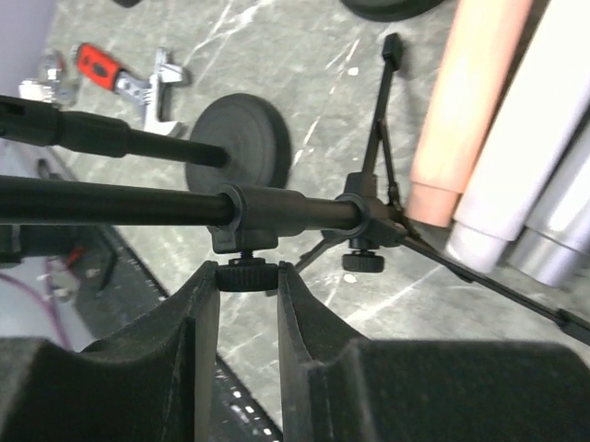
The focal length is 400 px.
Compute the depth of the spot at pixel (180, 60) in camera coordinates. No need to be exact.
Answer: 385mm.
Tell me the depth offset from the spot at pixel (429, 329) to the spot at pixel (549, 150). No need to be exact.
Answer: -54mm.
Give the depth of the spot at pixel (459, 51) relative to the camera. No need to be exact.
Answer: 213mm.
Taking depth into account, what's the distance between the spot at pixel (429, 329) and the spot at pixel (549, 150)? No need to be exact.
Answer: 118mm.
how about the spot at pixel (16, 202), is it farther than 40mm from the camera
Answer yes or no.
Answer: Yes.
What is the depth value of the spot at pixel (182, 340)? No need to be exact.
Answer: 79mm.
